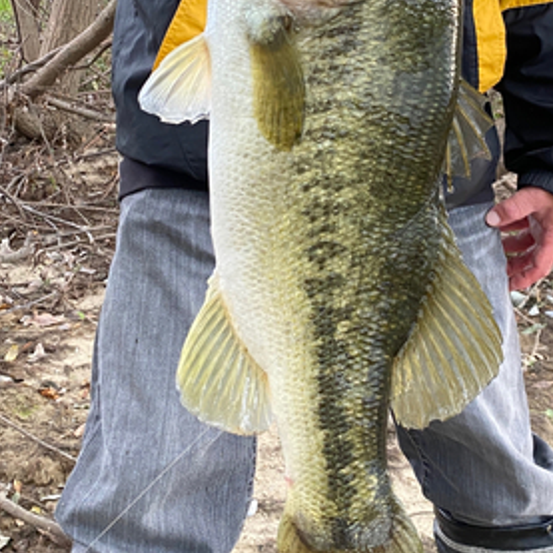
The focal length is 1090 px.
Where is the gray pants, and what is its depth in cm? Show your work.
Position in the image: (202, 470)
Edge pixels: (78, 462), (522, 390)
Size in the image = sqrt((522 - 78)**2 + (462 - 390)**2) = 450 px
Real size ~ 43.6 cm
Distance from the camera = focal length * real size / size in the image = 1090 * 43.6 / 450 = 105.6 cm
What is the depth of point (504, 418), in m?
1.172
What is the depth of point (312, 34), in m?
0.867
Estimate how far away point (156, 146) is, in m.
1.063
